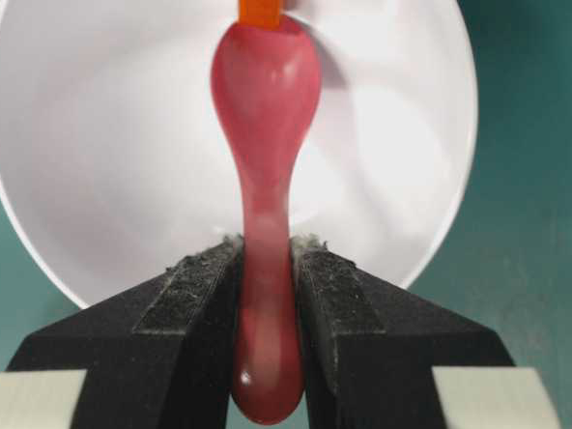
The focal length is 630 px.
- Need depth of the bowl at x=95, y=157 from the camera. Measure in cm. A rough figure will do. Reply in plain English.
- The depth is 23 cm.
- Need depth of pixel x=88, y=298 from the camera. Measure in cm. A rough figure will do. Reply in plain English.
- The depth is 20 cm.
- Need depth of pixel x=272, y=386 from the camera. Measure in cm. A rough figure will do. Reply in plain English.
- The depth is 14 cm.
